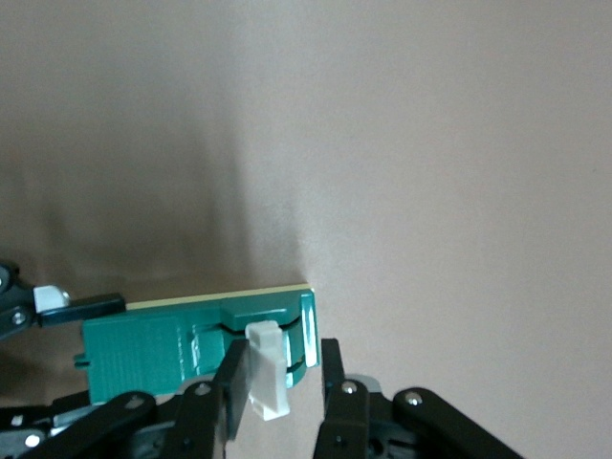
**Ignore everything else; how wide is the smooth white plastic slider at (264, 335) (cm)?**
1.5 cm

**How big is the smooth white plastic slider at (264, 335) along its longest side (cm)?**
4.2 cm

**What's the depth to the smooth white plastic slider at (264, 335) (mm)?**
161 mm

